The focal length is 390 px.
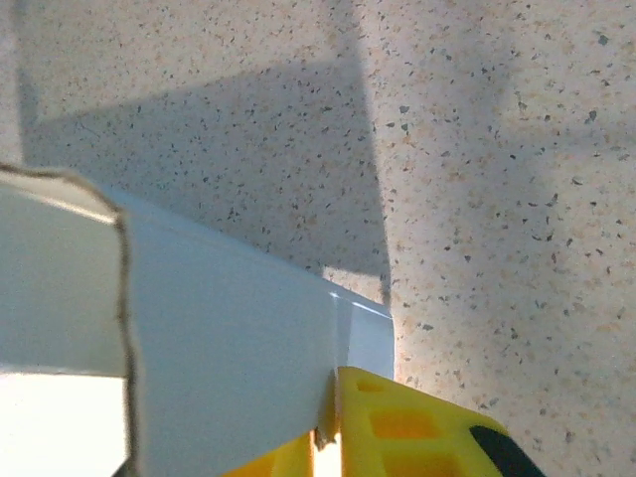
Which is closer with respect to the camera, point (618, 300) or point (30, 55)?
point (618, 300)

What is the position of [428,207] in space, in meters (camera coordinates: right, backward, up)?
(0.045, -0.162, 0.015)

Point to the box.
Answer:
(219,348)

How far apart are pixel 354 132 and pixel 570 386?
132 mm

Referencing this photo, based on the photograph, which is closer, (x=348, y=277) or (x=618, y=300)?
(x=618, y=300)

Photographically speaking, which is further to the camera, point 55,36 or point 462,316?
point 55,36

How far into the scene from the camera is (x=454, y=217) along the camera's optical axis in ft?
0.51

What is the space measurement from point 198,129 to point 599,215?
197mm

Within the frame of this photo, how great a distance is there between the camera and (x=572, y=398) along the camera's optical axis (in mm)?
129

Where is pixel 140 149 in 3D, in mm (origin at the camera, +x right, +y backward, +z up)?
(-110, -238, 57)

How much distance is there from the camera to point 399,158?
171mm

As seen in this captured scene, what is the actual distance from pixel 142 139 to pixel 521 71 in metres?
0.21

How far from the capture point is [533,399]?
13.3 cm

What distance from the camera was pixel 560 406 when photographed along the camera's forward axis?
13.0cm

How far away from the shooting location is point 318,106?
7.60 inches

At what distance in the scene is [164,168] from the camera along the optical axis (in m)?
0.23

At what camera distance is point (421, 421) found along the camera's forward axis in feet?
0.23

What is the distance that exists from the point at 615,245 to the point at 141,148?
0.799 feet
